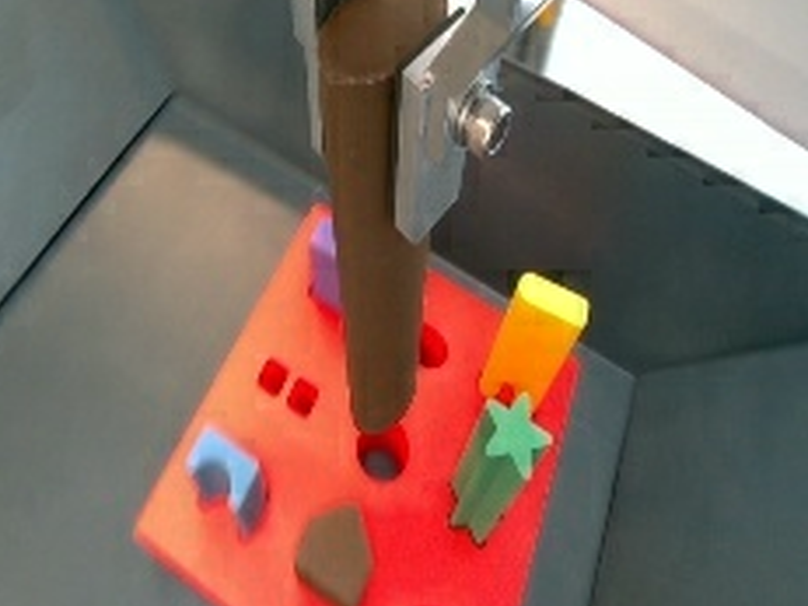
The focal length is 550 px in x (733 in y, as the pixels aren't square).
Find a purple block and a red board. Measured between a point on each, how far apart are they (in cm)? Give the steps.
Purple block: pixel (327, 281), depth ≈ 39.9 cm
Red board: pixel (306, 439), depth ≈ 37.3 cm
Offset across the image ≈ 8.1 cm
Depth offset = 39.9 − 37.3 = 2.6 cm
Total distance = √(offset across the image² + depth offset²) = √(8.1² + 2.6²) = 8.5 cm
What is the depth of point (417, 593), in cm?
33.5
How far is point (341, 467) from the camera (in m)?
0.366
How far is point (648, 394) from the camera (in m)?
0.440
